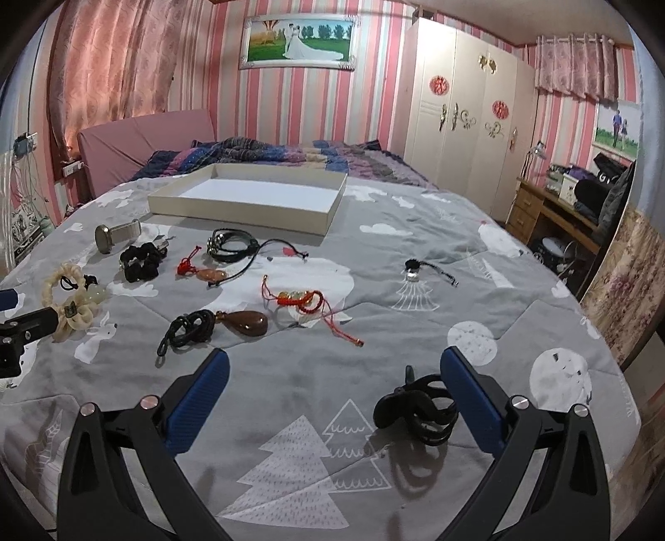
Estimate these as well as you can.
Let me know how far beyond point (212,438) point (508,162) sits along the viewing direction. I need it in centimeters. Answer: around 208.1 centimetres
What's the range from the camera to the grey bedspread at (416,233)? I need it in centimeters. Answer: around 38.1 centimetres
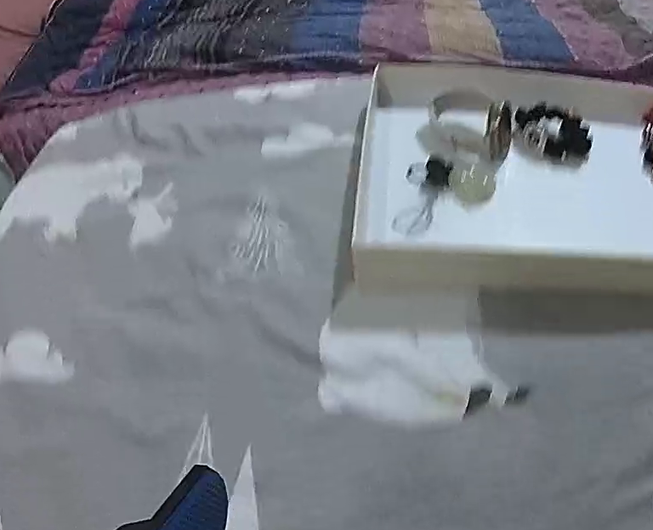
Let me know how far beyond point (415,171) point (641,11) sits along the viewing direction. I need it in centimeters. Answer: around 89.4 centimetres
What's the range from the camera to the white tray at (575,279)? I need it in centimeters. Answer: around 27.4 centimetres
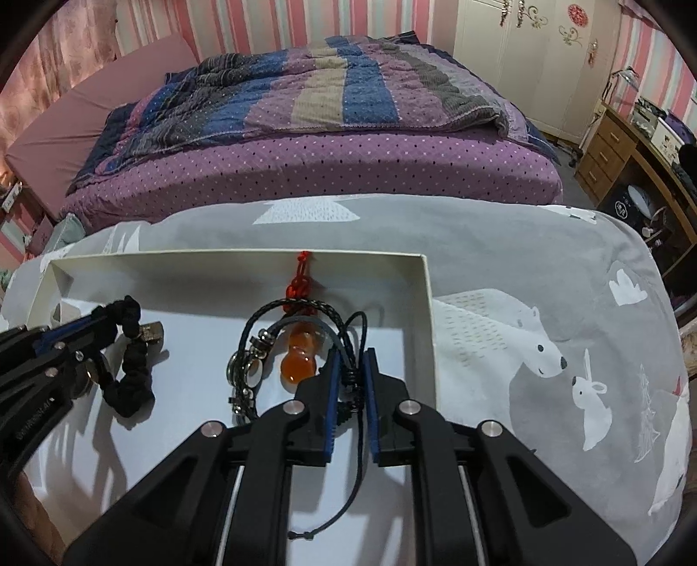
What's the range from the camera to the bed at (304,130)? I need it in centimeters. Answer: around 68.7 centimetres
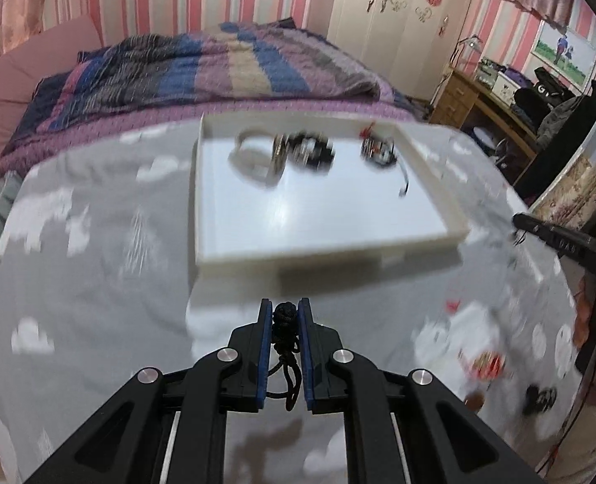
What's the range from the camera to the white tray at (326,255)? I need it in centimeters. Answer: around 23.5 centimetres
